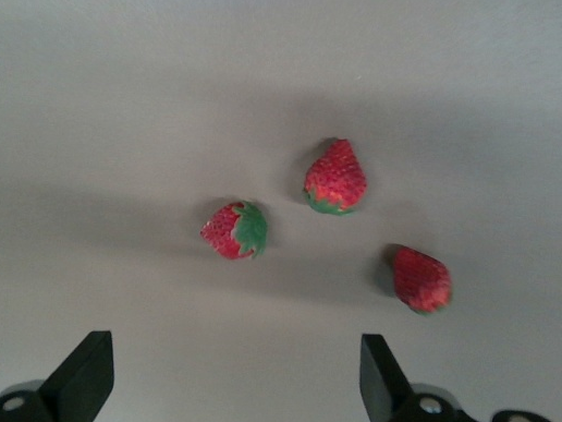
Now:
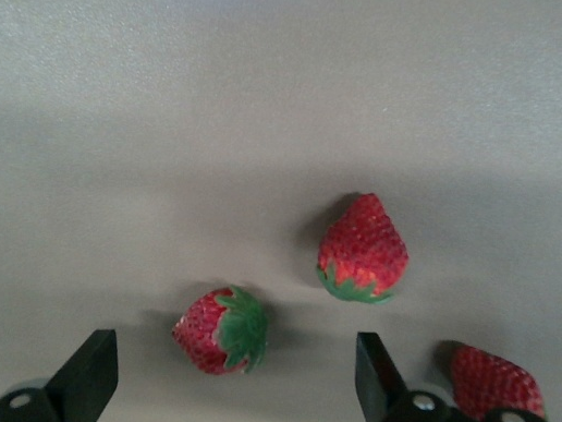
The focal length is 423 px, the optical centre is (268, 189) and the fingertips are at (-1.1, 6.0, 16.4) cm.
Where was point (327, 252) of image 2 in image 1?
[310, 180]
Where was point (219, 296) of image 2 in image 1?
[235, 207]
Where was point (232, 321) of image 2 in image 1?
[244, 224]
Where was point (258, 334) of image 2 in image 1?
[261, 233]
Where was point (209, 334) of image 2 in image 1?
[228, 232]
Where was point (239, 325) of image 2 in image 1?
[248, 227]
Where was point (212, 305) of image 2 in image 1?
[230, 213]
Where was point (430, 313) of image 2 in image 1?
[381, 224]
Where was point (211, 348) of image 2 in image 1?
[230, 241]
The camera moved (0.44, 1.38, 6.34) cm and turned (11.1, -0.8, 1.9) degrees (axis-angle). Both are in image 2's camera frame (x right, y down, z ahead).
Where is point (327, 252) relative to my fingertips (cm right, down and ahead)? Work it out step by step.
In image 1: (310, 180)
Lens distortion: small
Without the rotation = (310, 180) rotated by (-11.1, 0.8, -1.9) degrees = (318, 261)
Disparity in x = 318 - 327 = -9 px, too small to triangulate
Estimated depth ≈ 14.9 cm
Right of the camera = (x - centre x) · depth / focal length = (327 - 268) · 14.9 / 423 = 2.1 cm
Down from the camera = (y - centre y) · depth / focal length = (252 - 189) · 14.9 / 423 = 2.2 cm
Offset = (right, down, depth) - fingertips = (2.1, 2.2, 14.9) - (-1.1, 6.0, 16.4) = (3.2, -3.8, -1.5) cm
Would closing now pinch that exact spot? no
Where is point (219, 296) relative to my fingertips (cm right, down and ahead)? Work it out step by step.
In image 1: (235, 207)
Lens distortion: small
Without the rotation = (235, 207) rotated by (-11.1, 0.8, -1.9) degrees = (242, 292)
Disparity in x = 242 - 219 = 23 px
Pixels from centre = 242 - 268 = -26 px
Depth = (focal length · move right - pixels from centre · move ahead) / disparity = (423 · 0.44 - (-26) · 6.34) / 23 = (186.12 - (-164.84)) / 23 = 350.96 / 23 = 15.3 cm
Right of the camera = (x - centre x) · depth / focal length = (219 - 268) · 15.3 / 423 = -1.8 cm
Down from the camera = (y - centre y) · depth / focal length = (296 - 189) · 15.3 / 423 = 3.9 cm
Offset = (right, down, depth) - fingertips = (-1.8, 3.9, 15.3) - (-1.1, 6.0, 16.4) = (-0.7, -2.1, -1.1) cm
Would closing now pinch that exact spot? no
